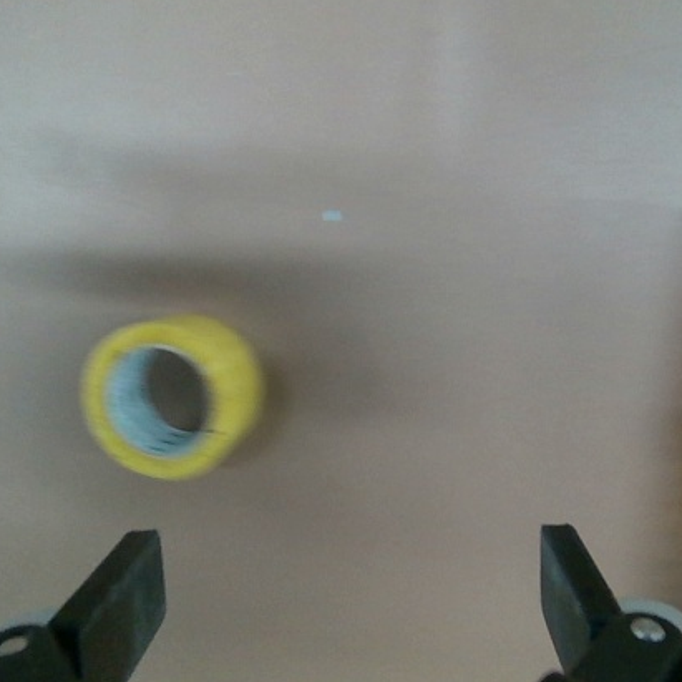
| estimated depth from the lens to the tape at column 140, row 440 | 46 centimeters. |
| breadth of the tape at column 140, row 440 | 12 centimeters. |
